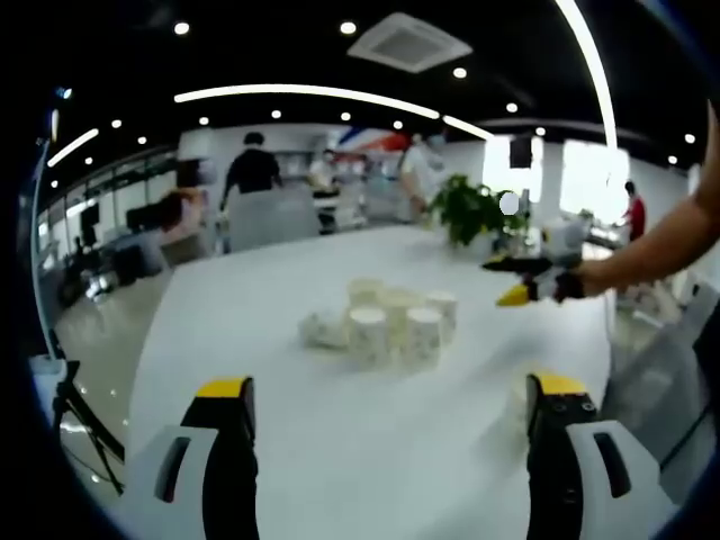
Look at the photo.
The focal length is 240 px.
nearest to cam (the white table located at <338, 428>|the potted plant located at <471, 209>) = white table
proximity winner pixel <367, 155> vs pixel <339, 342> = pixel <339, 342>
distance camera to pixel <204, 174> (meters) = 2.03
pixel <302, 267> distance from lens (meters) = 0.75
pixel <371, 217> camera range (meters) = 2.54
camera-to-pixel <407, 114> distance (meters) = 4.93
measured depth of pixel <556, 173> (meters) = 3.67
